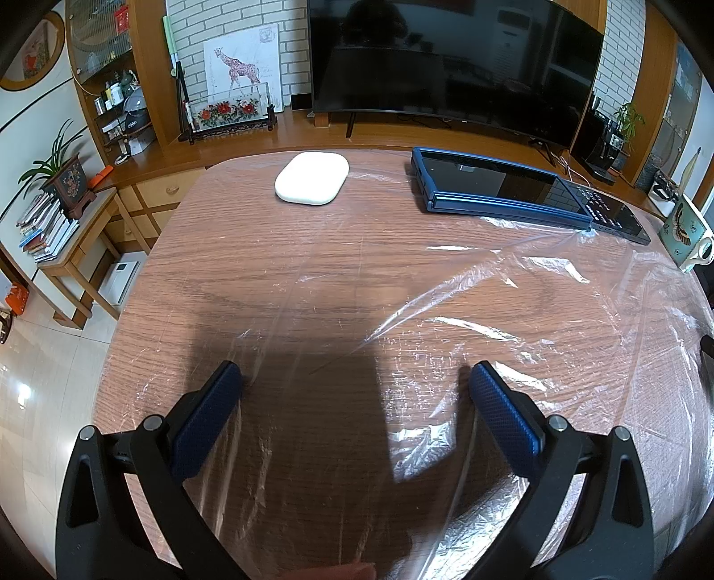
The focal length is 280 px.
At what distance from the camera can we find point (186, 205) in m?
0.184

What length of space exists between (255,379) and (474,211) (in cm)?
16.5

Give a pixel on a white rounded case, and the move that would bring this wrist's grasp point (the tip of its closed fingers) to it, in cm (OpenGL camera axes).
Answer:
(312,177), offset (-2.8, 11.0, -4.0)

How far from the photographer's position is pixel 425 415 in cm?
10.1

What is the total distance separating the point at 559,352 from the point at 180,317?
0.669ft

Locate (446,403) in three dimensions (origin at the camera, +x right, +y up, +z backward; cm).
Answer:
(3.8, -4.7, -10.4)

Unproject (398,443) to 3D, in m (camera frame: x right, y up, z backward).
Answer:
(0.017, -0.060, -0.095)

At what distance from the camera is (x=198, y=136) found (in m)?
0.968

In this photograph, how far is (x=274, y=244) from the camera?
15.5 cm

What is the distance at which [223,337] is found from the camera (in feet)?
0.394

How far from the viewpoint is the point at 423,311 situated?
0.425ft

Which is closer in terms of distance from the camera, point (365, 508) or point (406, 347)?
point (365, 508)

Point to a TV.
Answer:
(446,57)

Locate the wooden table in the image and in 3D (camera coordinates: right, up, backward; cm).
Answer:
(267,250), at (-5.0, 2.3, -15.2)

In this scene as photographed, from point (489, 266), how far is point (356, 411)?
0.110 metres

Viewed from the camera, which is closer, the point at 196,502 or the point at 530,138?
the point at 196,502

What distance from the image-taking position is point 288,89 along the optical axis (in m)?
1.076

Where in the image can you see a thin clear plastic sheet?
(512,321)

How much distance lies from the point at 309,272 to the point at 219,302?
0.167 ft

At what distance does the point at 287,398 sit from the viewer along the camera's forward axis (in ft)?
0.345
